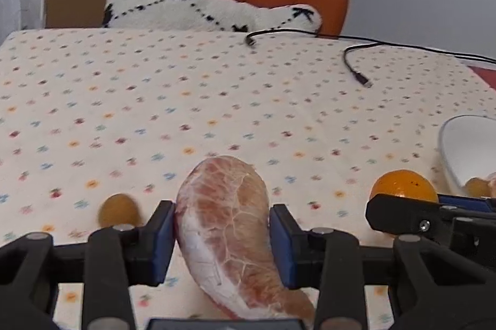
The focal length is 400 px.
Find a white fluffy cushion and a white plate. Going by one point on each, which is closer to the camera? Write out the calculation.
White fluffy cushion: at (132, 6), depth ≈ 82.5 cm
White plate: at (476, 145), depth ≈ 34.1 cm
Comparison: 34.1 < 82.5
Closer to the camera: white plate
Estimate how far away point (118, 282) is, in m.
0.076
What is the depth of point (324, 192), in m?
0.290
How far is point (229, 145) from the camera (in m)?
0.323
